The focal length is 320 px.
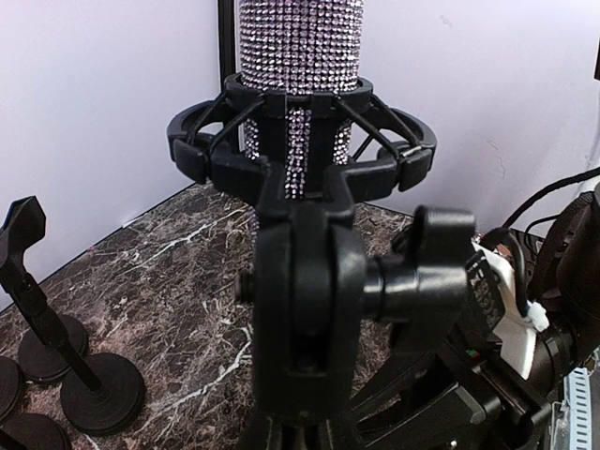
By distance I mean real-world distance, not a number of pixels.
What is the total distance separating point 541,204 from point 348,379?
2.309 feet

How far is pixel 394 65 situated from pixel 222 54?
1.370 feet

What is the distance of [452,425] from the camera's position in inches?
4.19

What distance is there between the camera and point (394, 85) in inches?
23.07

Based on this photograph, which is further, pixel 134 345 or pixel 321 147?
pixel 134 345

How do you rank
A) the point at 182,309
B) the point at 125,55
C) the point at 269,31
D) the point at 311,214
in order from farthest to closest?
the point at 125,55 > the point at 182,309 > the point at 269,31 > the point at 311,214

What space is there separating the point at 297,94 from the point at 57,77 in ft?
1.749

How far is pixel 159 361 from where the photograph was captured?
34.3 cm

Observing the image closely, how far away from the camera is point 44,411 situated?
25.8 centimetres

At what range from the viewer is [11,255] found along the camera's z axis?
0.166 meters

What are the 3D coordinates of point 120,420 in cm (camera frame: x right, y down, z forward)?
(-17.8, 20.2, 25.9)

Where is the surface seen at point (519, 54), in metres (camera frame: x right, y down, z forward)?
(0.414, -0.312, 0.425)

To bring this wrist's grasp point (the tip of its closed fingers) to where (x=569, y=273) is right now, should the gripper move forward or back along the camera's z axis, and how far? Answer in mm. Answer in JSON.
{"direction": "forward", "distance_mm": 35}

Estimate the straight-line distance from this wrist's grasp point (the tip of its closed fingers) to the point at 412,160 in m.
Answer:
0.083

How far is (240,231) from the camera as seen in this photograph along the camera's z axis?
1.891 ft

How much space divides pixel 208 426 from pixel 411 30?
0.700m

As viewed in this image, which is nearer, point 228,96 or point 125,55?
point 228,96

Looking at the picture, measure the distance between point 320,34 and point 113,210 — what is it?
0.622 metres

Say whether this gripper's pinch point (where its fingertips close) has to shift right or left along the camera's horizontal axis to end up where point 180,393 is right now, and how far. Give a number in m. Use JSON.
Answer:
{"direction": "left", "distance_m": 0.126}

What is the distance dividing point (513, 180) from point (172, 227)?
0.684 metres

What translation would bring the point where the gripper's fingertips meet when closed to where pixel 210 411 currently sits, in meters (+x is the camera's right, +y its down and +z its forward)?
(-0.089, 0.142, 0.203)

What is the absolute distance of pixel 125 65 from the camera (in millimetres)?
502

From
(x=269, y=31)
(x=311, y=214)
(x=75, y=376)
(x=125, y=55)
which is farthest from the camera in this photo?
(x=125, y=55)

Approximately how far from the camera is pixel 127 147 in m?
0.571

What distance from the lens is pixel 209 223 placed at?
594 millimetres

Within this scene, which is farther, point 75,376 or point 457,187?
point 457,187

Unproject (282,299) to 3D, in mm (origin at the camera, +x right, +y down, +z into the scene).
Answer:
(-1, 11, 48)
